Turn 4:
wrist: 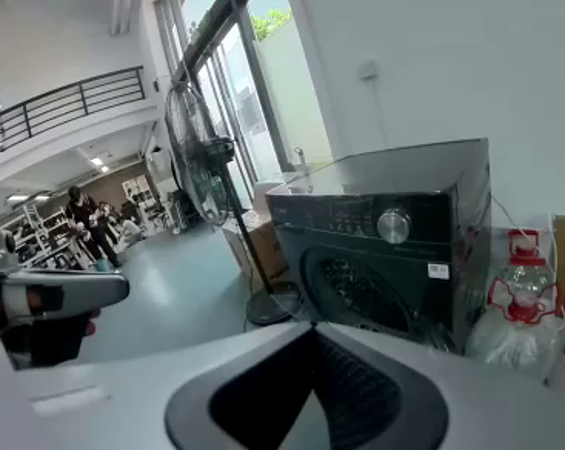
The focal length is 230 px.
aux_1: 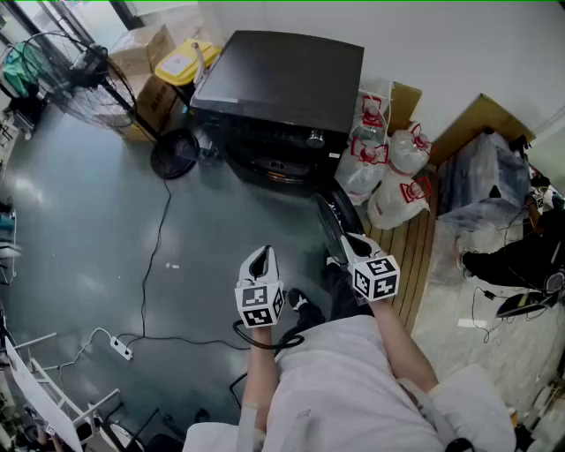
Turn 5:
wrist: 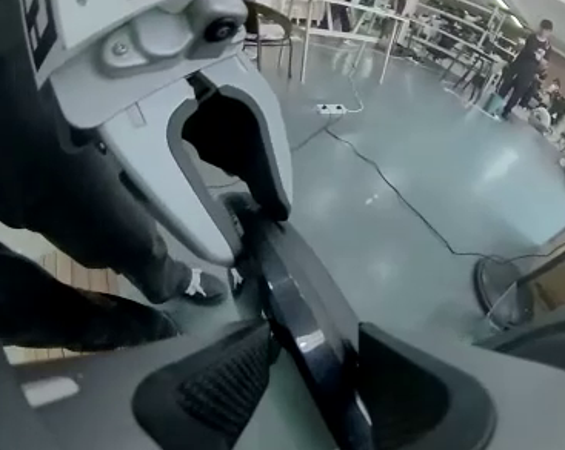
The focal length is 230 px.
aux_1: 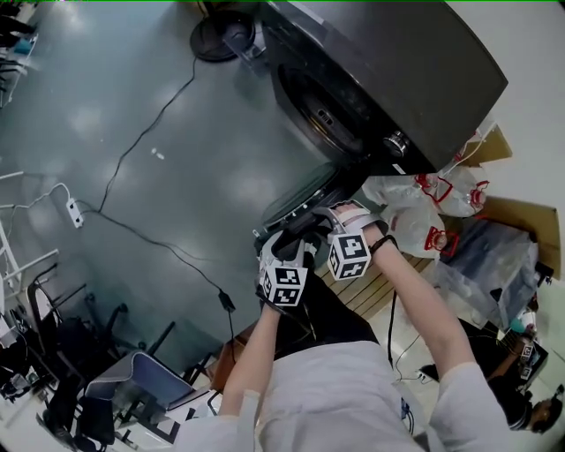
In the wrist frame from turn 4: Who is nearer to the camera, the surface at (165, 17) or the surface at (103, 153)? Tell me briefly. It looks like the surface at (165, 17) is nearer.
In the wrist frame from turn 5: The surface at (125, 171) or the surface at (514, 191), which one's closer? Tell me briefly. The surface at (125, 171) is in front.
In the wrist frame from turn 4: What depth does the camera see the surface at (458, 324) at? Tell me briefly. 1.4 ft or so.
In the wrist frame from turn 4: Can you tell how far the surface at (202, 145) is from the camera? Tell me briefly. Approximately 3.8 ft.
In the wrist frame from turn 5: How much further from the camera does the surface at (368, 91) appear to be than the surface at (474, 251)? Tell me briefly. 3.6 ft behind.
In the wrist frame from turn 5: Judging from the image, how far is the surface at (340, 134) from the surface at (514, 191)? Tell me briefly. Somewhere around 5.2 ft.
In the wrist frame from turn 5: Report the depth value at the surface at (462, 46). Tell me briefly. Approximately 9.7 ft.
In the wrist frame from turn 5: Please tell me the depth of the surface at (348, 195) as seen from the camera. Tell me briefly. Around 3.8 ft.
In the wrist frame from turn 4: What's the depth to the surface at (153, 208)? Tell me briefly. Roughly 18.1 ft from the viewpoint.
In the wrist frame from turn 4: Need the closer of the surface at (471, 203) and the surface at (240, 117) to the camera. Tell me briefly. The surface at (471, 203) is in front.
